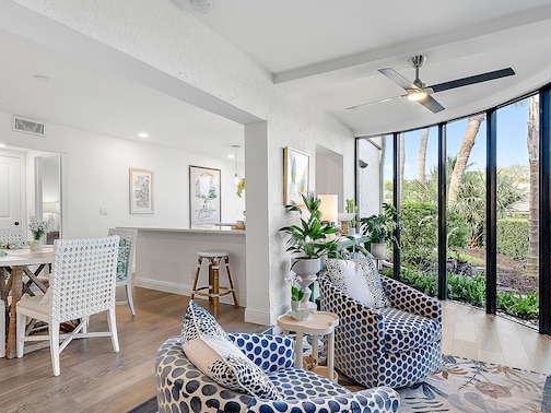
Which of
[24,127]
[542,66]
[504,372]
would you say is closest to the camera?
[504,372]

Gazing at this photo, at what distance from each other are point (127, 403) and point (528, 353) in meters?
3.18

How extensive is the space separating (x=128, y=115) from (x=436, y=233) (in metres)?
4.45

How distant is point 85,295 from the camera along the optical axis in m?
2.60

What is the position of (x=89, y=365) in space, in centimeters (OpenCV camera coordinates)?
(-134, 115, 255)

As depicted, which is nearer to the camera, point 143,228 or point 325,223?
point 325,223

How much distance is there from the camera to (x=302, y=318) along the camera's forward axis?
7.45 feet

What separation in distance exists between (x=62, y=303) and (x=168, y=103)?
8.57ft

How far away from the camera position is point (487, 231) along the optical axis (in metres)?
4.39

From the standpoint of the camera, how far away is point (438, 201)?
4980mm

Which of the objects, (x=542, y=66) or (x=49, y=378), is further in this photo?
(x=542, y=66)

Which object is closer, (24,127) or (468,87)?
(468,87)

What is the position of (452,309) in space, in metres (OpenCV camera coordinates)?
(2.16, 1.27, 4.50)

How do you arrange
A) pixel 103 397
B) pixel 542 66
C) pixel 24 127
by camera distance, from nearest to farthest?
pixel 103 397, pixel 542 66, pixel 24 127

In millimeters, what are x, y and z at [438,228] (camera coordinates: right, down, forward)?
(2202, 305, 4978)

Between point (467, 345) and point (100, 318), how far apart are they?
11.8ft

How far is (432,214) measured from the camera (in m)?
5.10

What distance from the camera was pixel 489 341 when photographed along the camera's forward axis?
3.40 m

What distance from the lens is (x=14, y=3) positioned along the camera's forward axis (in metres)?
1.60

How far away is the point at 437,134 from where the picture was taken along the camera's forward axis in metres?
5.06

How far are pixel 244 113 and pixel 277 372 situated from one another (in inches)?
88.8

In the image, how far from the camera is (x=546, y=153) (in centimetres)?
357

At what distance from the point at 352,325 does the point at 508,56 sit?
8.83 ft
